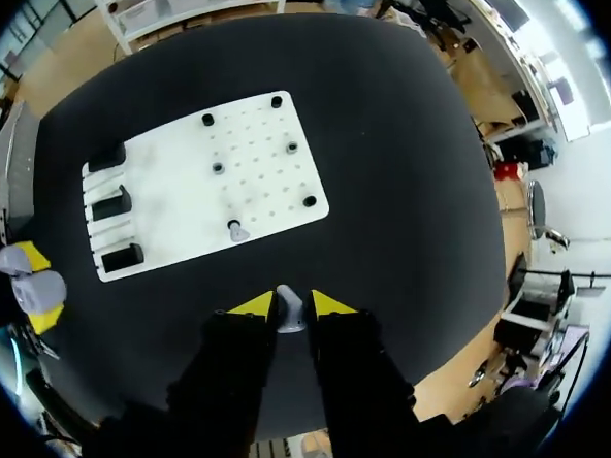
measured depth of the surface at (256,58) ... 22.0 centimetres
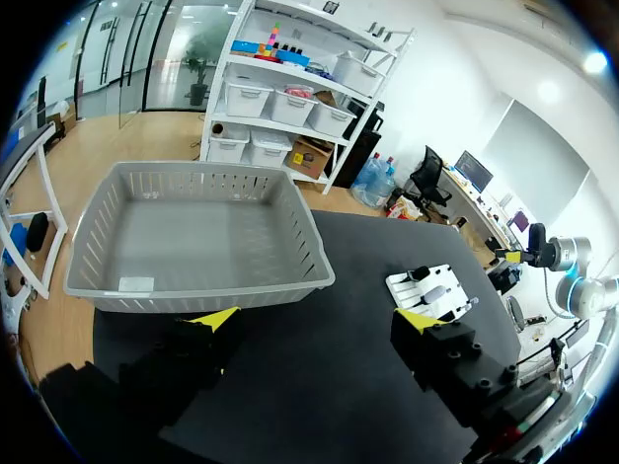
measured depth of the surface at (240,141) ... 137.5 centimetres
